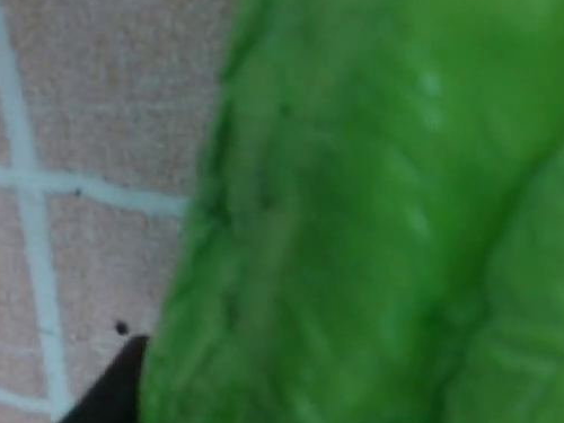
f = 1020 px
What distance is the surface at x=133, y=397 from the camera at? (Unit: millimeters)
100 millimeters from the camera.
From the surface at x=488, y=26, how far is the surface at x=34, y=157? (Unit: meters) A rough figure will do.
Around 0.08 meters.
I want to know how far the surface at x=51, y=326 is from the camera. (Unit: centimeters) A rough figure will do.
Estimated at 15 centimeters.
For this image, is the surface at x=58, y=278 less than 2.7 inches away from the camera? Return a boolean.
False
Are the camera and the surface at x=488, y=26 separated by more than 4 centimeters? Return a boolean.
True
